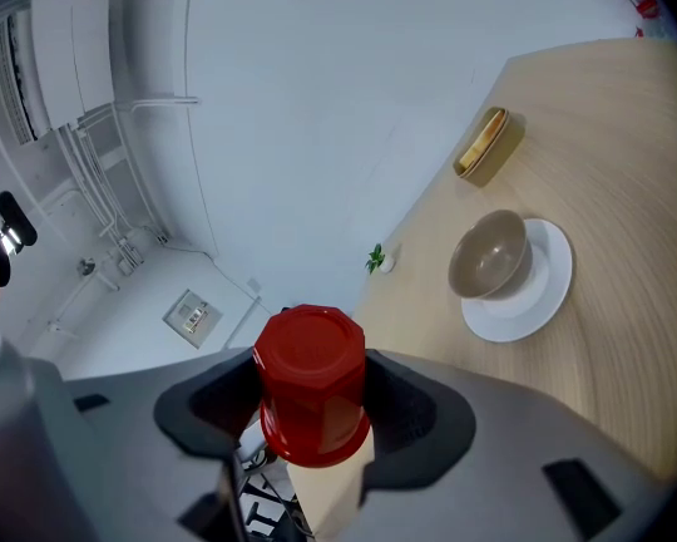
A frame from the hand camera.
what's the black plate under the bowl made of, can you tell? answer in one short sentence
the plate by the bowl is actually white, and i can't tell for sure what it's made of.
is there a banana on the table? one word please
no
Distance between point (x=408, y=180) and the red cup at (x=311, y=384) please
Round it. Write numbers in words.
eighty-five centimetres
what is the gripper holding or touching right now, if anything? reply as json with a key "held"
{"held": "red cup"}
